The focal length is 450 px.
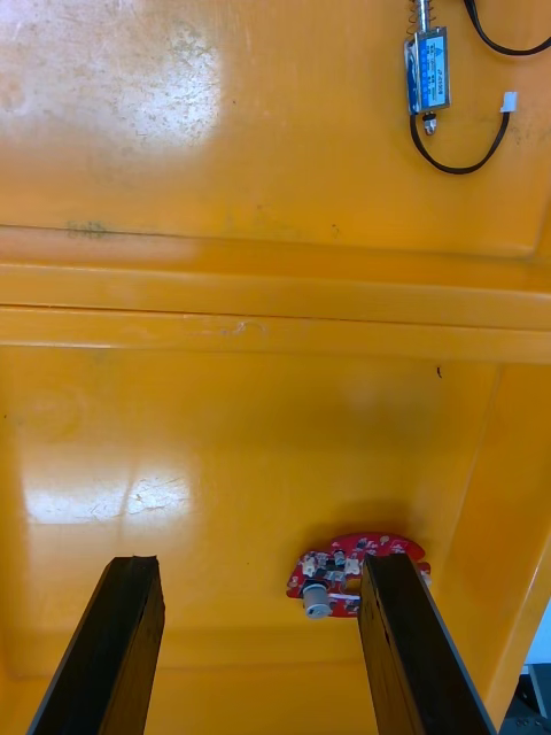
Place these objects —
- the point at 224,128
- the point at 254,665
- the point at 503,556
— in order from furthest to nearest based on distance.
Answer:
the point at 254,665 → the point at 503,556 → the point at 224,128

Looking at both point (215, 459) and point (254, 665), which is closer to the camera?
point (215, 459)

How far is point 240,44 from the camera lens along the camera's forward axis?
19.1 cm

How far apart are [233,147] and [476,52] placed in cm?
11.7

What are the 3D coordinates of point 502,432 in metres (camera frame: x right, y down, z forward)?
(0.137, 0.044, 0.259)

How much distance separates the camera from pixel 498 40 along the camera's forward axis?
0.653 feet

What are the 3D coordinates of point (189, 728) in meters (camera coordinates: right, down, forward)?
(-0.050, 0.251, 0.301)

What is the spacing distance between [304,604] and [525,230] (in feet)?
0.839

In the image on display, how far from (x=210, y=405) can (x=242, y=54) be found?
16.9cm

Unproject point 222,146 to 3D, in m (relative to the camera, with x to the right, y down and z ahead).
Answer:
(-0.019, -0.096, 0.205)

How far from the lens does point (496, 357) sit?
0.181m

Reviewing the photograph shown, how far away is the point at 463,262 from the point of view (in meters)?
0.224

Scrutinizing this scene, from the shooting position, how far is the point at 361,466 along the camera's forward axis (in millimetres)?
274

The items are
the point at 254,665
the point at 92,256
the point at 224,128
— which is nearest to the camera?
the point at 92,256

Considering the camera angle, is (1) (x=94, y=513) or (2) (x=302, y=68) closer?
(2) (x=302, y=68)

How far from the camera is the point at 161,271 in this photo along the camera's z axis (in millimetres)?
160

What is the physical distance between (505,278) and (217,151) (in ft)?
0.460

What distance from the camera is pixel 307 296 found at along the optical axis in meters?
0.167

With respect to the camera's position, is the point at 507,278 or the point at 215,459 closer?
the point at 507,278

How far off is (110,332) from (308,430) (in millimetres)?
136

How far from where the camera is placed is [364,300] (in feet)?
0.554

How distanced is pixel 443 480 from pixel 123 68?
282mm

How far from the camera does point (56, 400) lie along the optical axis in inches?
9.50
